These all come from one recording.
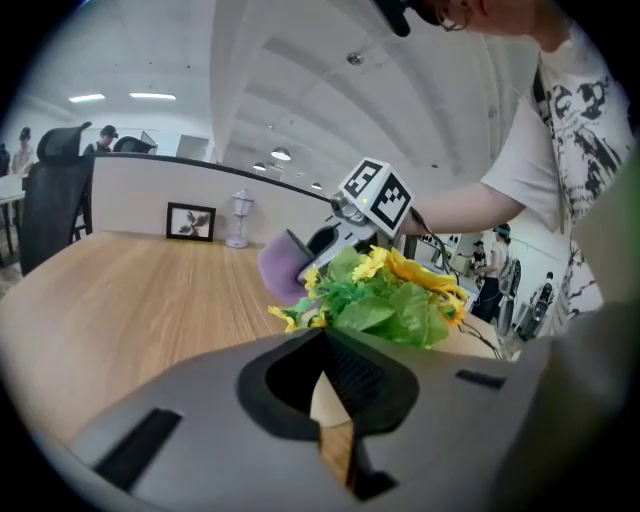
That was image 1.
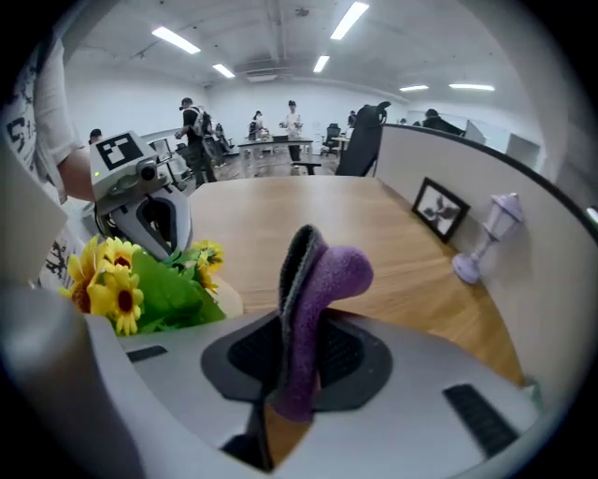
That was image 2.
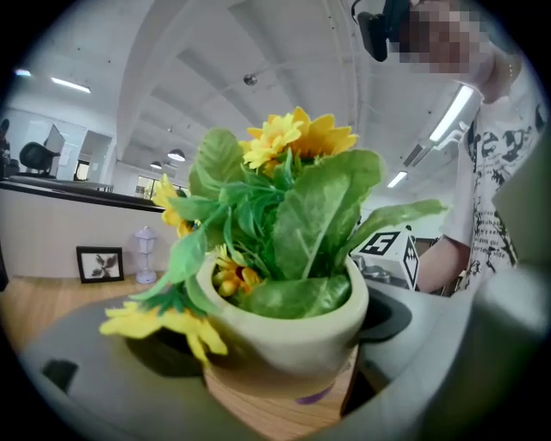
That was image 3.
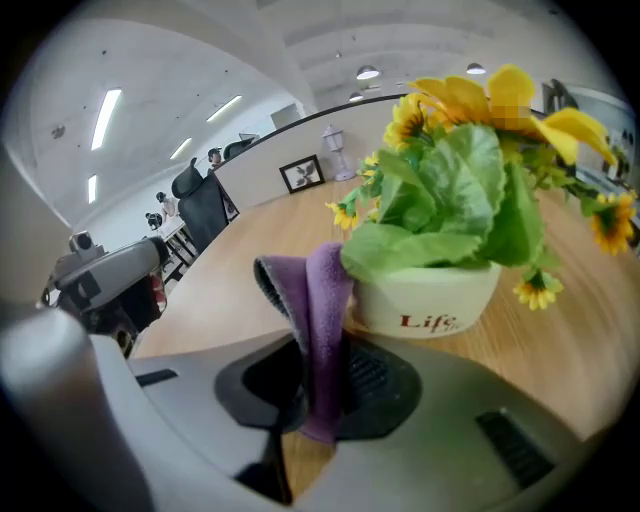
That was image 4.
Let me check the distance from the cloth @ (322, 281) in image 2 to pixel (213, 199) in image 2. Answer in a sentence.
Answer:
A straight line from the cloth @ (322, 281) in image 2 to pixel (213, 199) in image 2 would be 0.484 m long.
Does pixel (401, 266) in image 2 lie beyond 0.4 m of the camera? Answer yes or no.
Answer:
no
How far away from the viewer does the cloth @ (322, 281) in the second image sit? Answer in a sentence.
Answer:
By my estimate, the cloth @ (322, 281) in the second image is 0.079 m from the camera.
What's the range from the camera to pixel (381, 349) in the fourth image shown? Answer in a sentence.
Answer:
From the lens, pixel (381, 349) in the fourth image shown is about 0.071 m away.
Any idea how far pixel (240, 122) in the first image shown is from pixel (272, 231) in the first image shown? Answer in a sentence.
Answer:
Pixel (240, 122) in the first image shown and pixel (272, 231) in the first image shown sit about 5.379 m from each other.
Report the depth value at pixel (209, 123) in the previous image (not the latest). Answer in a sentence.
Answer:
From the lens, pixel (209, 123) in the previous image (not the latest) is about 3.105 m away.
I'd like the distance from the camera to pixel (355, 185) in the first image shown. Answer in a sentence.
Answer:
The z-distance from the camera to pixel (355, 185) in the first image shown is 0.188 m.
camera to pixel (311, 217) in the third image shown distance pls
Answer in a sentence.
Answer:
The estimated depth of pixel (311, 217) in the third image shown from the camera is 0.075 m.
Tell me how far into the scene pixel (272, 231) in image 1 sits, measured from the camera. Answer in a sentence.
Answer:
The camera sees pixel (272, 231) in image 1 at a depth of 0.584 m.
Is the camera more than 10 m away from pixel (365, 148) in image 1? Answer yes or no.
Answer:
no
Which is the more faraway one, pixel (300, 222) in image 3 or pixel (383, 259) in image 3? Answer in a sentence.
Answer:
Between pixel (300, 222) in image 3 and pixel (383, 259) in image 3, the object deeper in the scene is pixel (383, 259) in image 3.
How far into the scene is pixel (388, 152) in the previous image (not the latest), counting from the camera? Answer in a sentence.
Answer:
The camera is separated from pixel (388, 152) in the previous image (not the latest) by 2.650 m.
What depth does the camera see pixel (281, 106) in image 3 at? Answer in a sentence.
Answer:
The estimated depth of pixel (281, 106) in image 3 from the camera is 2.477 m.
